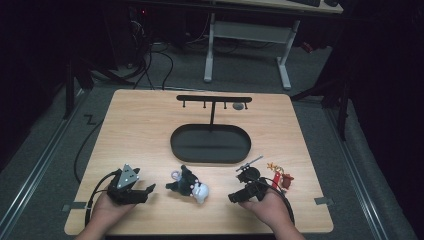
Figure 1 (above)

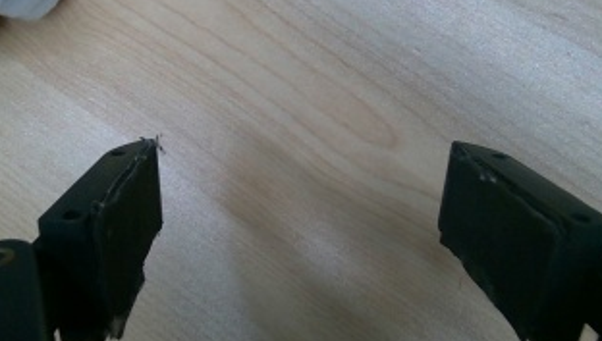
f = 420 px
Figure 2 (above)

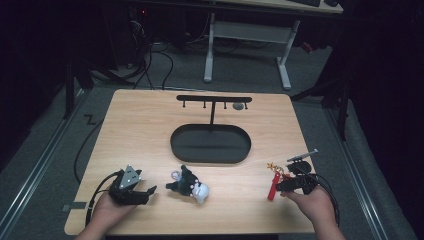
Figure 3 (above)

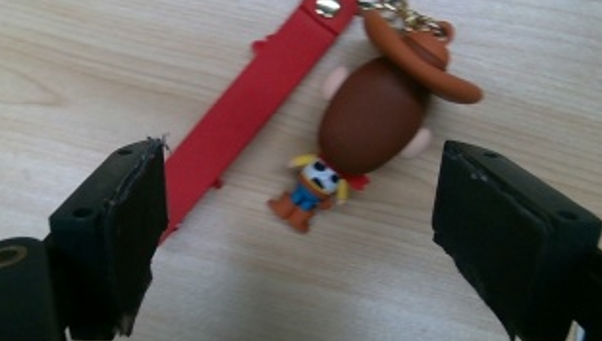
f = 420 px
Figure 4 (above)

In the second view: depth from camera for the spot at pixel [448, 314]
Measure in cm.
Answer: 12.3
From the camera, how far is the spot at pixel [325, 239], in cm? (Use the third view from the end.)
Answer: 12.5
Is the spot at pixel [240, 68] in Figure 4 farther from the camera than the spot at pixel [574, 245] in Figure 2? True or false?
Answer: True.
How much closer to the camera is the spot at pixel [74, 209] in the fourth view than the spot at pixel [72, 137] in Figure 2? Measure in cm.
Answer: 6.4
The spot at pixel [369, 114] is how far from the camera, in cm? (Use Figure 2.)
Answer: 12.2
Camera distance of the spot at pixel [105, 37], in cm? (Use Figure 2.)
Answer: 12.7
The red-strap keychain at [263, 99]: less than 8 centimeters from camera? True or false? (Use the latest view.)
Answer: False.
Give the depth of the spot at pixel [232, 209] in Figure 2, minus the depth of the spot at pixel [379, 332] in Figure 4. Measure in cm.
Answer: -2.2
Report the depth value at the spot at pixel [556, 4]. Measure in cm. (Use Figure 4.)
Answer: 14.0
